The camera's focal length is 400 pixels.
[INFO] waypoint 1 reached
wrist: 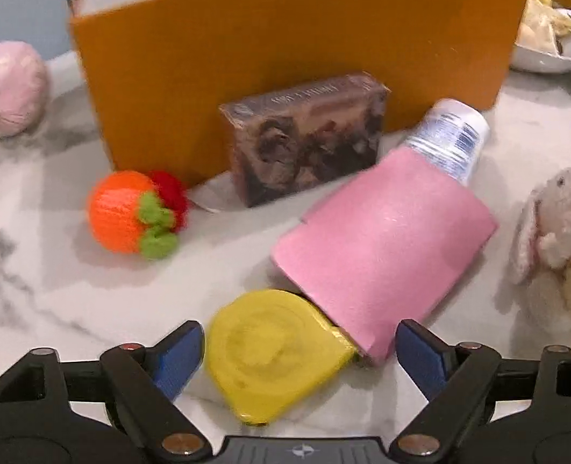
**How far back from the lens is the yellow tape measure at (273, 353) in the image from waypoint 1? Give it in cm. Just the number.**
14.7

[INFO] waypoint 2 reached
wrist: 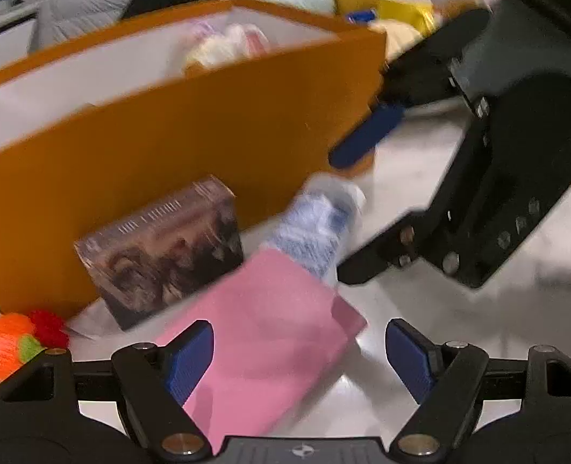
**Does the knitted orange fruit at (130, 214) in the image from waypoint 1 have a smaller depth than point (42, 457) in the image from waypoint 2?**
no

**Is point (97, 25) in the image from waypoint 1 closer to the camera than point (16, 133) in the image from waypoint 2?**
yes

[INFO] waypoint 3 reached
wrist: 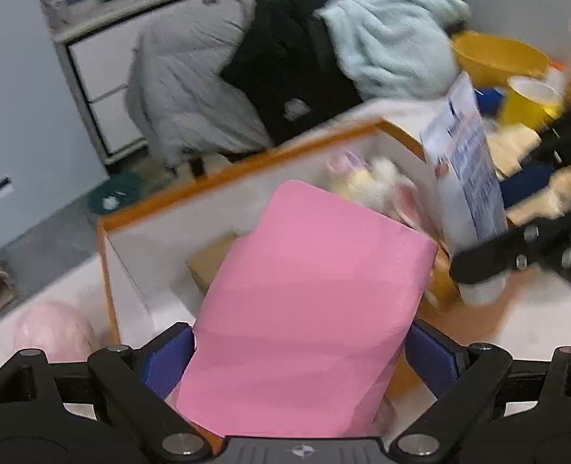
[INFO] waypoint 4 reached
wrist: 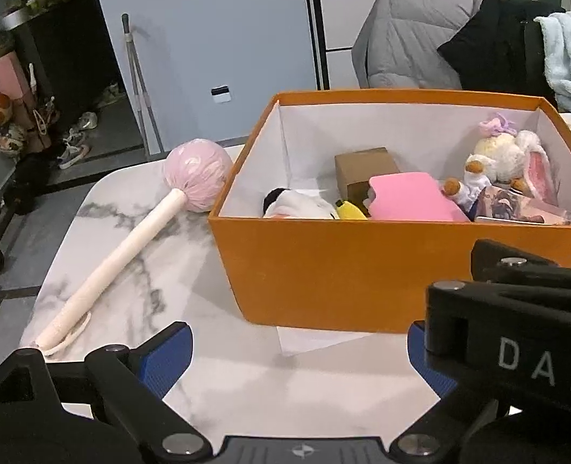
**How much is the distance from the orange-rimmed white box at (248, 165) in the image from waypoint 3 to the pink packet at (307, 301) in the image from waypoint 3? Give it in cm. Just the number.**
25.2

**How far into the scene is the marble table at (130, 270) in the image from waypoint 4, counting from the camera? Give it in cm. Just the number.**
41.7

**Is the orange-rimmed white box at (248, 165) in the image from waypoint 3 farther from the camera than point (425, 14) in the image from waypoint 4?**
no

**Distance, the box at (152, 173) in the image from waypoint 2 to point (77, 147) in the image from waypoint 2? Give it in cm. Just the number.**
4.7

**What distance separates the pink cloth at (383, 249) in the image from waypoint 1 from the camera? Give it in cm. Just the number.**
17.7

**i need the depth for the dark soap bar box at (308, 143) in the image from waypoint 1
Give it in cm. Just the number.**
20.8

